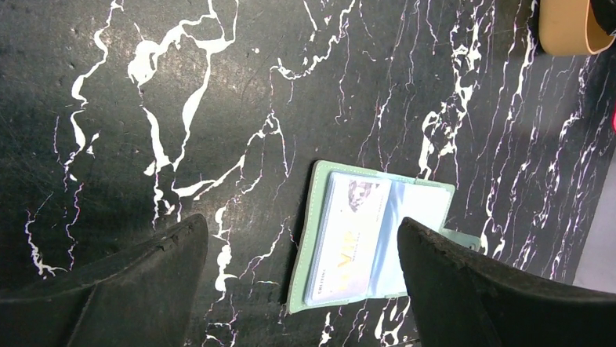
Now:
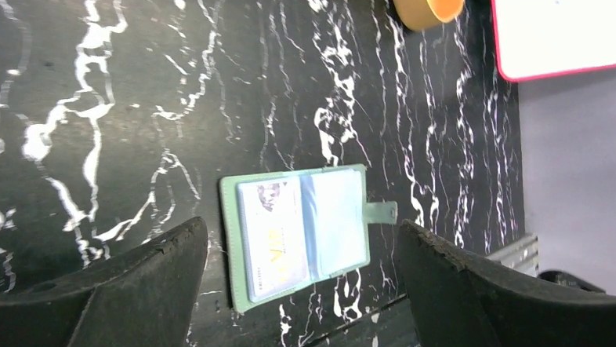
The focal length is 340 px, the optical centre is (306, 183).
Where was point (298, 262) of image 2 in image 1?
[362, 274]
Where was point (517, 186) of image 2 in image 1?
[578, 248]
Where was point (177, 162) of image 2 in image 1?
[278, 129]
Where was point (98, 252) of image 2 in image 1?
[170, 207]
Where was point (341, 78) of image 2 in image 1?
[462, 83]
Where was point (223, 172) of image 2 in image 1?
[320, 154]
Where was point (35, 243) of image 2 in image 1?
[110, 180]
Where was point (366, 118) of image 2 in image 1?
[470, 136]
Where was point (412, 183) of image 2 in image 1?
[488, 218]
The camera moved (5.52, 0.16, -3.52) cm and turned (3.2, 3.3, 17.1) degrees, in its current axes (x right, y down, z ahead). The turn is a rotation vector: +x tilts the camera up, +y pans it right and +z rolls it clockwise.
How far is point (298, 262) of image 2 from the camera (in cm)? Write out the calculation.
Same point in image 1: (362, 274)
Lens distortion: small
Corrected for the turn = (362, 274) rotated by (-3.2, -3.3, -17.1) degrees = (370, 276)
Shift in x = 370 - 298 = 72 px
Pixels from centre = 370 - 306 = 64 px
Depth = (focal length * move right - pixels from centre * move ahead) / shift = (340 * 5.52 - 64 * (-3.52)) / 72 = (1876.8 - (-225.28)) / 72 = 2102.08 / 72 = 29.2 cm
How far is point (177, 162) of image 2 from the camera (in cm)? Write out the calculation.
Same point in image 1: (278, 129)
Lens distortion: small
Corrected for the turn = (278, 129) rotated by (-3.2, -3.3, -17.1) degrees = (247, 161)
Shift in x = 247 - 177 = 70 px
Pixels from centre = 247 - 306 = -59 px
Depth = (focal length * move right - pixels from centre * move ahead) / shift = (340 * 5.52 - (-59) * (-3.52)) / 70 = (1876.8 - 207.68) / 70 = 1669.12 / 70 = 23.8 cm
